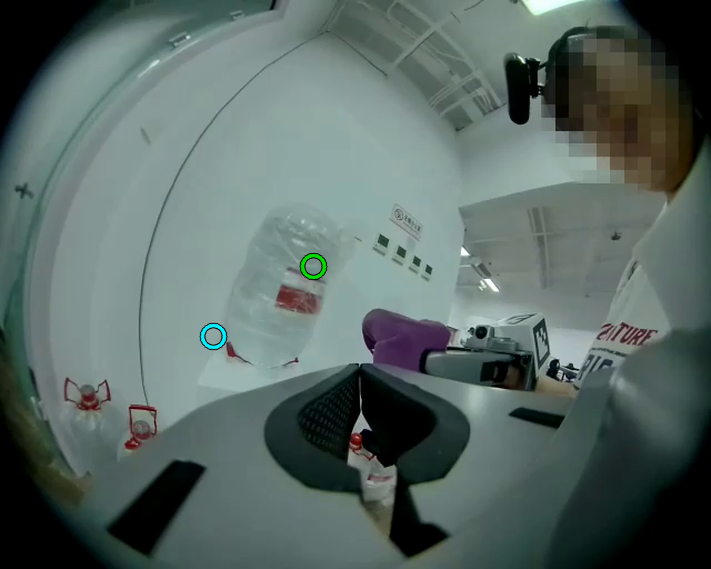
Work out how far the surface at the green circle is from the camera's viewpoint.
roughly 0.407 metres
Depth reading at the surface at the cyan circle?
roughly 0.456 metres
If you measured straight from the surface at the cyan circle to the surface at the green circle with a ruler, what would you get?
roughly 0.443 metres
